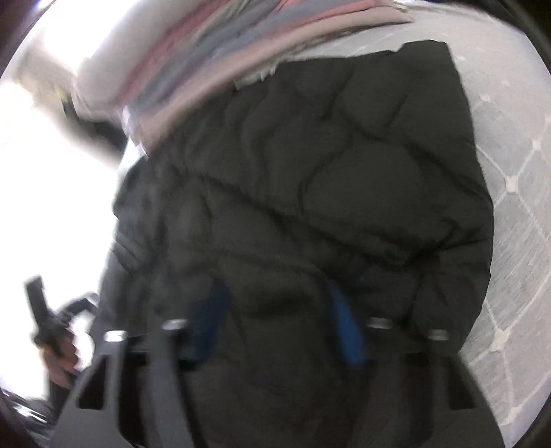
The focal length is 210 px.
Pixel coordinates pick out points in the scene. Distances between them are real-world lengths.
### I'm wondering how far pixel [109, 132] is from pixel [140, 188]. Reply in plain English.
The actual distance between pixel [140, 188] and pixel [109, 132] is close to 2047 mm.

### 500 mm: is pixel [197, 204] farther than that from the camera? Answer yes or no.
No.

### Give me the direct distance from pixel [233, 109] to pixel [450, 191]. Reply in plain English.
The actual distance between pixel [233, 109] and pixel [450, 191] is close to 297 mm.

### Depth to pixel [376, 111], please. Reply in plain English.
In camera coordinates, pixel [376, 111] has a depth of 131 mm.

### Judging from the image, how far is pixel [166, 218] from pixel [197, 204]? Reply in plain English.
The actual distance between pixel [166, 218] and pixel [197, 204] is close to 65 mm.

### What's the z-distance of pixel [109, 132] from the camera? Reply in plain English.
In camera coordinates, pixel [109, 132] has a depth of 1485 mm.

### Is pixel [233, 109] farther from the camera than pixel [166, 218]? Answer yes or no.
Yes.

